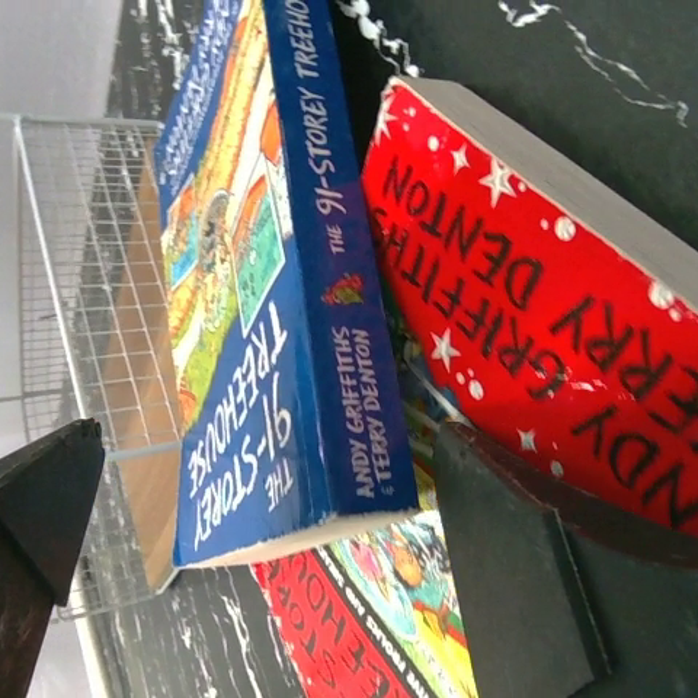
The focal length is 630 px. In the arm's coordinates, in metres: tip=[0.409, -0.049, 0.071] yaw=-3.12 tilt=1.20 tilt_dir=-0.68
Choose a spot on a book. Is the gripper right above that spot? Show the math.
Book: at (298, 479)
Spot straight below the gripper: (286, 426)
Offset right in the image ≈ 0.009 m
Offset up in the image ≈ -0.009 m
Image right, in the arm's axes = (cos(yaw), sin(yaw)) = (cos(-3.12), sin(-3.12)) = (-1.000, -0.022)
Image up, in the arm's axes = (-sin(yaw), cos(yaw)) = (0.022, -1.000)
Move = offset right × image right + offset up × image up = 0.009 × (-1.000, -0.022) + (-0.009) × (0.022, -1.000) = (-0.009, 0.009) m
New position = tip + move = (0.409, -0.049) + (-0.009, 0.009) = (0.400, -0.040) m
Length of the move = √((-0.009)² + 0.009²) = 0.013 m
Lined up (within 0.02 m)? 0.013 < 0.02, so yes
